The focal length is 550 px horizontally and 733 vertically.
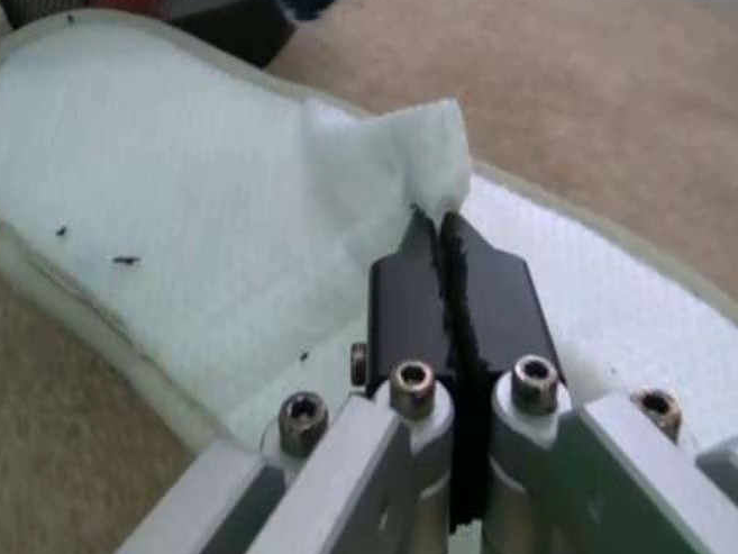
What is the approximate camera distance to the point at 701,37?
672 millimetres

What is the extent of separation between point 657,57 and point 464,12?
23.5 cm

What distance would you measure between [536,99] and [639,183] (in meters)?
0.097

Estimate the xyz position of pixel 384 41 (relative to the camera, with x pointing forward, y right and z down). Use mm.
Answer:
(443, 13, -146)

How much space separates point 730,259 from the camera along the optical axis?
367 mm

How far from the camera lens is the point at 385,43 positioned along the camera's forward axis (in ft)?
1.445

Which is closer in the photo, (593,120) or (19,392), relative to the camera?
(19,392)

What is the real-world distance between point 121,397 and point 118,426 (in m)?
0.010

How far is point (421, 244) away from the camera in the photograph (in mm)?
128

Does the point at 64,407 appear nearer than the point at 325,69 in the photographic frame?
Yes

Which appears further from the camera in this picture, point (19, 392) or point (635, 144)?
point (635, 144)

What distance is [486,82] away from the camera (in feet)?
1.444

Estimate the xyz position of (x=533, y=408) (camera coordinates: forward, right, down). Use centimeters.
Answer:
(8.9, 2.7, 1.6)

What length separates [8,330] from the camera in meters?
0.219

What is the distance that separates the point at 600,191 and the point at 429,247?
295mm

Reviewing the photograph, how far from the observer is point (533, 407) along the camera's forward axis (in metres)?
0.089

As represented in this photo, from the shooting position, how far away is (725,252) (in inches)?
14.62
